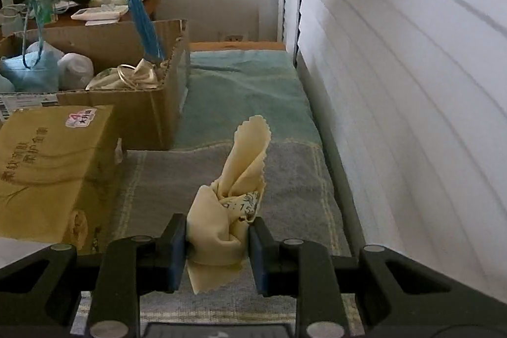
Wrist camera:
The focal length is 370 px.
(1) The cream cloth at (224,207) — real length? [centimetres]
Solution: End to end, the cream cloth at (224,207) spans about 7.1 cm.
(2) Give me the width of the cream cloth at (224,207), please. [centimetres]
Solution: Width-wise, the cream cloth at (224,207) comes in at 2.4 cm.
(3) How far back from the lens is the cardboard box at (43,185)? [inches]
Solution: Seen from the camera, the cardboard box at (43,185) lies at a depth of 7.9 in.
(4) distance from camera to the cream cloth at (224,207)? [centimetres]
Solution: The distance from the camera to the cream cloth at (224,207) is 13.9 cm.
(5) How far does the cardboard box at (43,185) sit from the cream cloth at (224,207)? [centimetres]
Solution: The actual distance between the cream cloth at (224,207) and the cardboard box at (43,185) is close to 12.3 cm.
